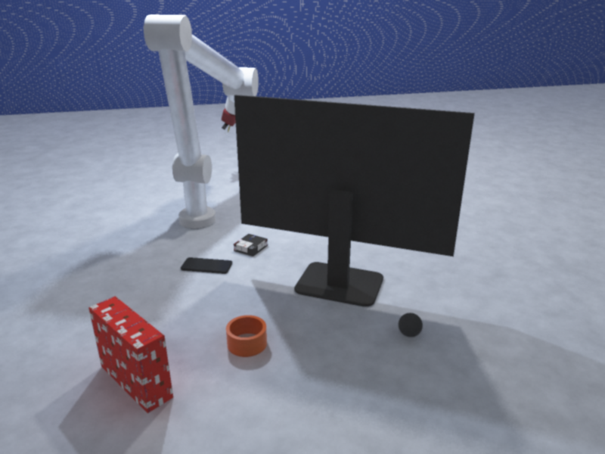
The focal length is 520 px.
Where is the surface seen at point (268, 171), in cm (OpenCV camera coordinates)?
(-8.9, -14.4, 135.3)

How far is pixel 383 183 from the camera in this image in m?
1.26

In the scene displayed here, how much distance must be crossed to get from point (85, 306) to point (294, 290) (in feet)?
1.77

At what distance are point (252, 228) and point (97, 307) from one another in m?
0.74

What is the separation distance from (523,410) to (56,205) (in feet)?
5.48

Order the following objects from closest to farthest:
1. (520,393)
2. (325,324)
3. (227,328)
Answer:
(520,393)
(227,328)
(325,324)

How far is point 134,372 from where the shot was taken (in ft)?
3.26

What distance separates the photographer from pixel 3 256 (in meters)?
1.57

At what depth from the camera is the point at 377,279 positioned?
1437 millimetres

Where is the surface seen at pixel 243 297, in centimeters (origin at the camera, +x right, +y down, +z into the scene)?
(-15.5, 18.7, 137.4)

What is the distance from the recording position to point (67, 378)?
1101mm

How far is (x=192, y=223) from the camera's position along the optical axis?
1.73 m

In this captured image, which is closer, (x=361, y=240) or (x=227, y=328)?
(x=227, y=328)

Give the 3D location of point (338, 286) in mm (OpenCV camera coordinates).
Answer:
(97, 160, 1400)

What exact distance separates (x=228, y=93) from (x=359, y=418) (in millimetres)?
1198

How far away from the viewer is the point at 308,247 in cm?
162.7

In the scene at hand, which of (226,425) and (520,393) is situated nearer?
(226,425)

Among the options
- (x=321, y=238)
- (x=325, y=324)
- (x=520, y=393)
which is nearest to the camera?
(x=520, y=393)

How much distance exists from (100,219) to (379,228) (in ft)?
3.36

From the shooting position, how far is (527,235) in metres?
1.70

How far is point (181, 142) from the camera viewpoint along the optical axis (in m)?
1.61

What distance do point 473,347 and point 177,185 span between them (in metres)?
1.34
